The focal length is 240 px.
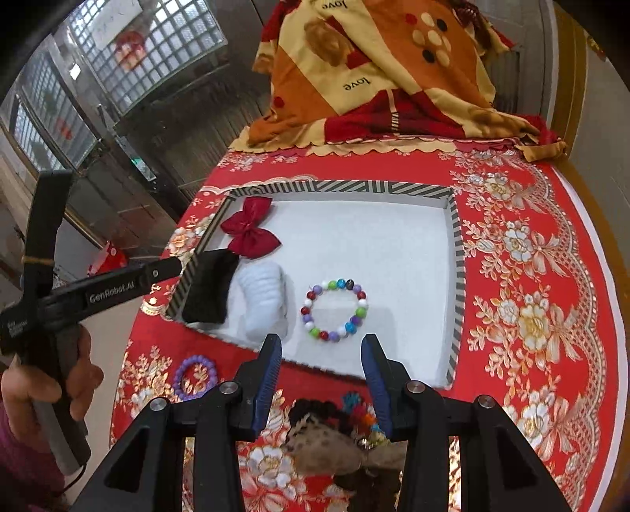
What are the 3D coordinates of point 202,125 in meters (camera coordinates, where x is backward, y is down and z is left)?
(-0.704, -0.581, 0.432)

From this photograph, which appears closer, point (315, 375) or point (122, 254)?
point (315, 375)

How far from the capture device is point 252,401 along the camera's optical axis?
7.3 cm

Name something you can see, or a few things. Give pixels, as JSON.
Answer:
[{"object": "cloth", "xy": [531, 315]}]

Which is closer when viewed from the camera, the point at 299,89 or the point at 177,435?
the point at 177,435

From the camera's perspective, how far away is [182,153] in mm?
836

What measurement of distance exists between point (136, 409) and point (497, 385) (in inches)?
18.14

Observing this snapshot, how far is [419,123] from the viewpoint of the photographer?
363mm

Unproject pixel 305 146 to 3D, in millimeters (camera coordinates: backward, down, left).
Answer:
(-431, -264, 24)

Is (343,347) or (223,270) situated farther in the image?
(223,270)

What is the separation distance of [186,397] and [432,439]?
290mm

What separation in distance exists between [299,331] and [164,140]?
3.463ft

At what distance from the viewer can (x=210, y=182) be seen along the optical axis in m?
0.453

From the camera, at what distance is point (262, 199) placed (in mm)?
342

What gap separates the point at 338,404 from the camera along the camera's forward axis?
205 mm

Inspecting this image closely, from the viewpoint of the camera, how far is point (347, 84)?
1.284ft

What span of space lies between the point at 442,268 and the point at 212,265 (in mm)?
275

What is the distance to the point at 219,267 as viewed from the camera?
0.293 m
